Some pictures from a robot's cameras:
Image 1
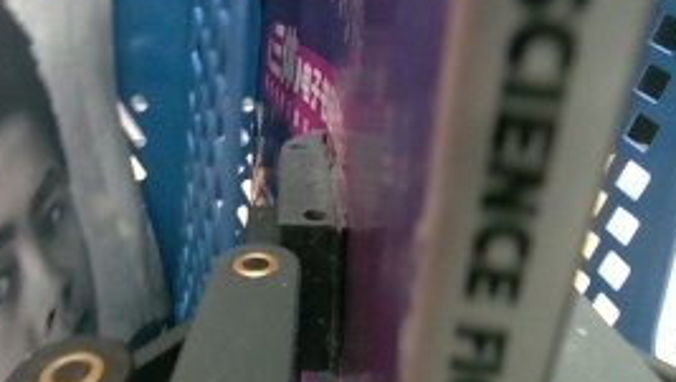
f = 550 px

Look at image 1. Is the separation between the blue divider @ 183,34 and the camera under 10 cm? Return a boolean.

False

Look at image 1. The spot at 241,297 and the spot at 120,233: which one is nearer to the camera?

It's the spot at 241,297.

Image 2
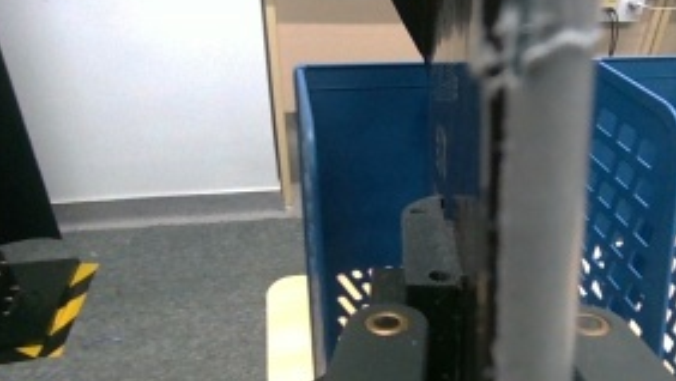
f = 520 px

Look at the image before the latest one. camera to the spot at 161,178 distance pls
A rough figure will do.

It's about 26 cm away.

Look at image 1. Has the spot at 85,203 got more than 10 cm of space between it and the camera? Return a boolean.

True

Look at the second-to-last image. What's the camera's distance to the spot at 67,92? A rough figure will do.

Somewhere near 17 cm.

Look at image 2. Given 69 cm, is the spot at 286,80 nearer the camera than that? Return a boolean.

False

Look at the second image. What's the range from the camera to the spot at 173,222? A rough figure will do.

About 168 cm from the camera.

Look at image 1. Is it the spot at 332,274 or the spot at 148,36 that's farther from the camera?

The spot at 148,36 is farther.

